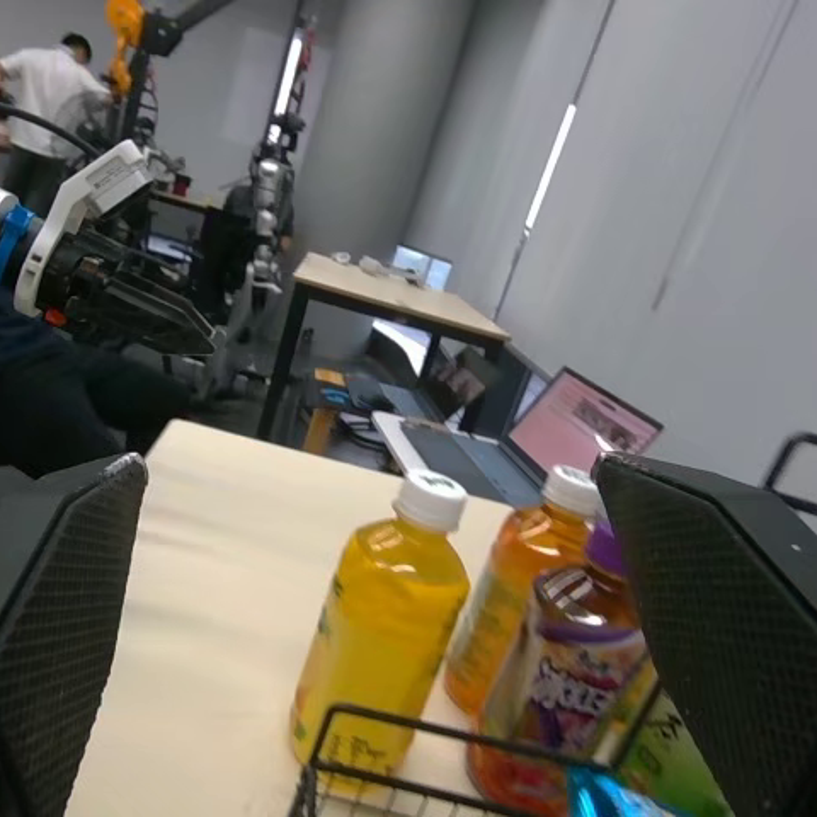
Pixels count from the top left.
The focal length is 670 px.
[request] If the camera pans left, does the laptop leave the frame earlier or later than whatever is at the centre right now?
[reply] Earlier
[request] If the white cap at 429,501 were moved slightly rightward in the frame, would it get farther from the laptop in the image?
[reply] No
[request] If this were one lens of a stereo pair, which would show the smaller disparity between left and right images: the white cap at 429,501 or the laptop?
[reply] The laptop
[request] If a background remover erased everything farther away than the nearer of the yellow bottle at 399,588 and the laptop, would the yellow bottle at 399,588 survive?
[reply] Yes
